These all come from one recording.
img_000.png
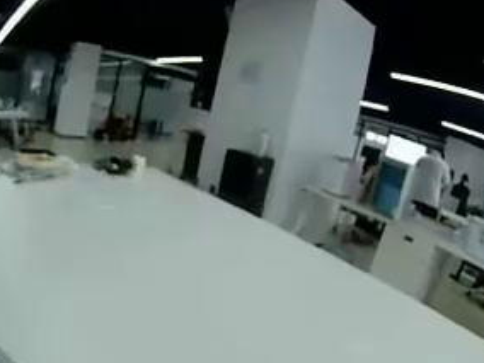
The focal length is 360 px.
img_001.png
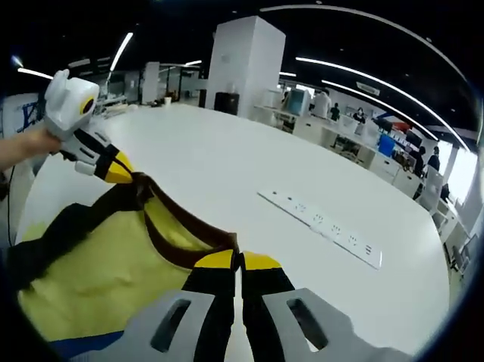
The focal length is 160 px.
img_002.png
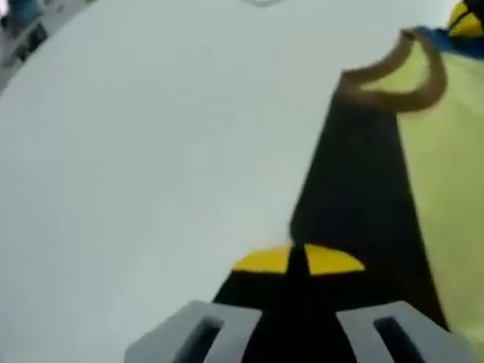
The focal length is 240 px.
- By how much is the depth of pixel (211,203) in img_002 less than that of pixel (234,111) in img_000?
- 3.25 m.
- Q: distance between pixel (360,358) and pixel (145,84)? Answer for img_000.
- 6.45 m.
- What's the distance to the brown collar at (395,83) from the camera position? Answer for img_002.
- 0.15 m.
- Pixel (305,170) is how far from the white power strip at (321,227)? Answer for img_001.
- 0.24 m.
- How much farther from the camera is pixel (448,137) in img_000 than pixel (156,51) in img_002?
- 5.59 m.
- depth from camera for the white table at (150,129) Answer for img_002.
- 0.19 m.
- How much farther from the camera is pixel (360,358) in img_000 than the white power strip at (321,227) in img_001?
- 0.33 m.
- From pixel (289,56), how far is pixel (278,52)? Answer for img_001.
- 2.14 m.
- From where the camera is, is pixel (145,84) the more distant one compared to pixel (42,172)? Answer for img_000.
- Yes.
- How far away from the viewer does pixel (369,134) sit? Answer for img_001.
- 1.53 m.
